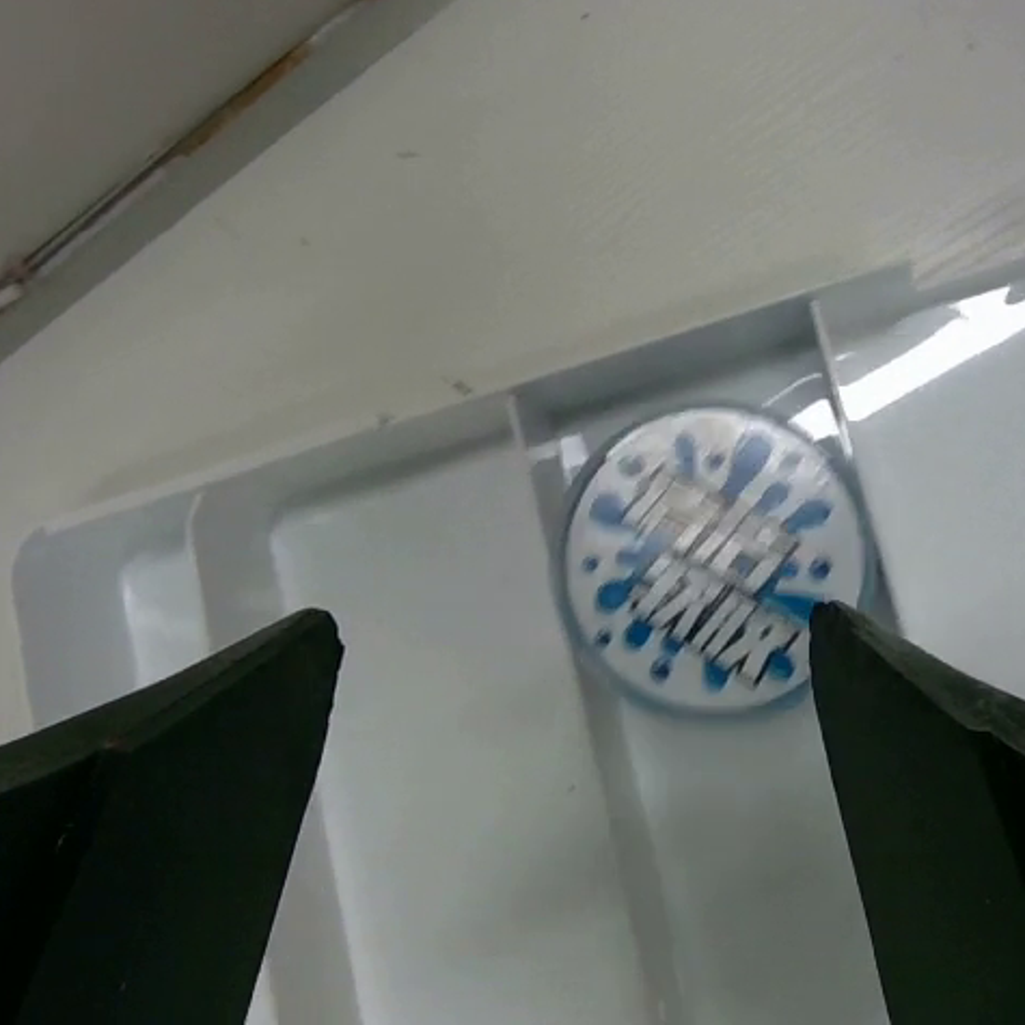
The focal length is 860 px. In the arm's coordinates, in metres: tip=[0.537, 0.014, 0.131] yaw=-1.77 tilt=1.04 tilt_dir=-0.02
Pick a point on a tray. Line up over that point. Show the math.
Tray: pixel (944, 348)
Going straight down, the gripper lands at: (612, 624)
Error right in the image ≈ 0.072 m
Error up in the image ≈ 0.072 m
Image right, in the arm's axes = (cos(yaw), sin(yaw)) = (cos(-1.77), sin(-1.77)) = (-0.198, -0.980)
Image up, in the arm's axes = (-sin(yaw), cos(yaw)) = (0.980, -0.198)
Move = error right × image right + error up × image up = 0.072 × (-0.198, -0.980) + 0.072 × (0.980, -0.198) = (0.056, -0.085) m
Goal = tip + move = (0.537, 0.014) + (0.056, -0.085) = (0.593, -0.071) m
Length of the move = √(0.056² + (-0.085)²) = 0.102 m
Lined up to begin with (within 0.02 m)? 0.102 ≥ 0.02, so no
